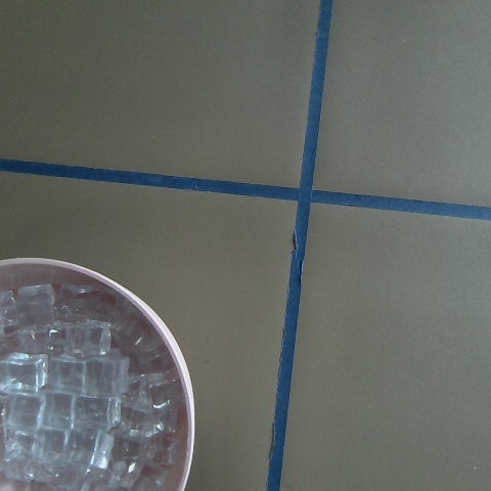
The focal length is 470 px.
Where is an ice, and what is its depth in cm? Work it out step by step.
Location: (23, 370)
Endpoints: (0, 373), (46, 373)
Apparent span = 46 - 0 = 46 px
Physical span ≈ 3.0 cm
Distance = focal length * physical span / apparent span = 470 * 3.0 / 46 = 30.7 cm
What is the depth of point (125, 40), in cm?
39.1
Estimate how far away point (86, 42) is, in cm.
39.2
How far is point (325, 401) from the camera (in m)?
0.371
